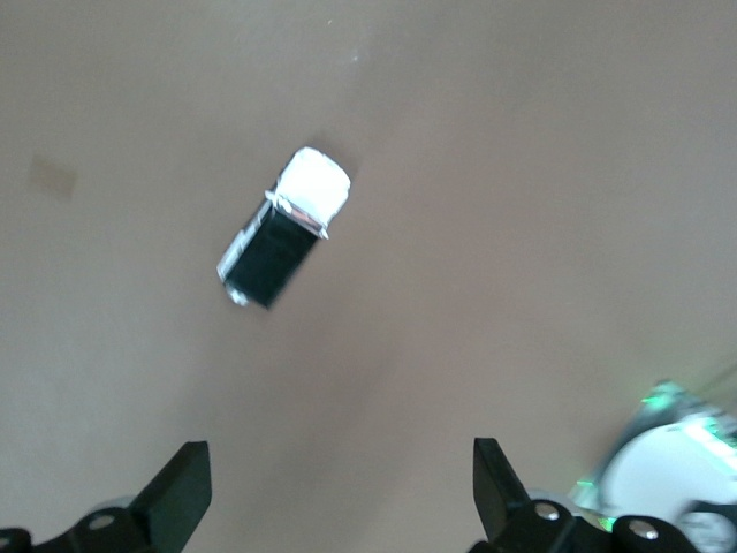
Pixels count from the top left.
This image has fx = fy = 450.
Give me the range from the camera to the jeep located at (285,226). Report lengths in meters. A rough figure will do. Number only. -> 0.34
Of the two, pixel (32,402) and pixel (700,489), which one is farther back? -> pixel (700,489)
Distance of pixel (546,380) from the lens? Report lengths in meters. A rough figure will do. Number only. -> 0.49
Estimate the distance that separates pixel (700,489) and the jeep located at (285,226). Report lengths in meters. A rough figure will do. Number only. -> 0.51
what depth is pixel (294,391) at
Report lengths in meters. A rough figure will do. Number only. -> 0.42
Depth order question: does pixel (582,318) come after pixel (167,302) going away from the camera? (Y/N) -> Y
How much distance separates the camera from pixel (285,396)? Report lengths in meters. A rough figure will do. Number only. -> 0.42
How far are pixel (582,318) and pixel (167,302) from each other? Report lengths in meters. A rough figure will do. Number only. -> 0.41
